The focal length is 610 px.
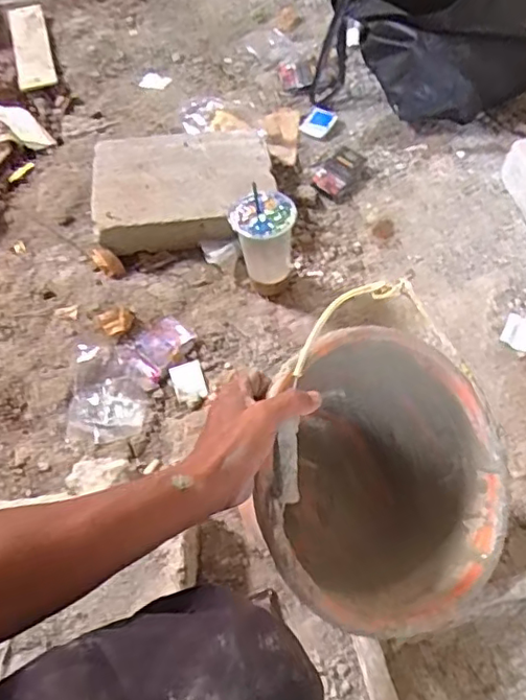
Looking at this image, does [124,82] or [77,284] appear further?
[124,82]

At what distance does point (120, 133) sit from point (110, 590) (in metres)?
0.75

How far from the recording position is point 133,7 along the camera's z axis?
45.00 inches

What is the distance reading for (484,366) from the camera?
2.738 ft

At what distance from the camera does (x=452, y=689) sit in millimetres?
592

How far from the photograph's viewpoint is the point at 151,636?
0.41 metres

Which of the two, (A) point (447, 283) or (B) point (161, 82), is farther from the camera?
(B) point (161, 82)

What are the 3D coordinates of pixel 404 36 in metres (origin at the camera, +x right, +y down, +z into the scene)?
(0.241, -0.538, 1.028)

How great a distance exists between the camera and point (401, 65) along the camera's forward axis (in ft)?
3.31

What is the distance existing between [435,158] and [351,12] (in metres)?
0.30

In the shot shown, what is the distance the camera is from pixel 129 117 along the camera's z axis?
1.06 metres

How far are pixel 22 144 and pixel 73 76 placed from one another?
0.17m

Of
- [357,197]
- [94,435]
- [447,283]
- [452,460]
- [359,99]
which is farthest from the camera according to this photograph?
[359,99]

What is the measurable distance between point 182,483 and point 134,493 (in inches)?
1.40

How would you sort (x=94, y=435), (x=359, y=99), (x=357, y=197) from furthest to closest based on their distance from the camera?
(x=359, y=99)
(x=357, y=197)
(x=94, y=435)

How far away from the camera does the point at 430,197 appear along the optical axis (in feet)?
3.21

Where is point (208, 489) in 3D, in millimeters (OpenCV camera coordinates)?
(-41, 107, 470)

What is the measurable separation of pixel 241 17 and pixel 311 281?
27.40 inches

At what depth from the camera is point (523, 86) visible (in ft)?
3.48

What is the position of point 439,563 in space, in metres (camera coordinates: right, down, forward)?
(0.179, 0.217, 0.617)

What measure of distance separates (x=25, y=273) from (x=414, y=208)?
61.4 cm

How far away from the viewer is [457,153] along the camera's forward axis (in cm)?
100.6

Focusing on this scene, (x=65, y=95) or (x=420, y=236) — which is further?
(x=65, y=95)
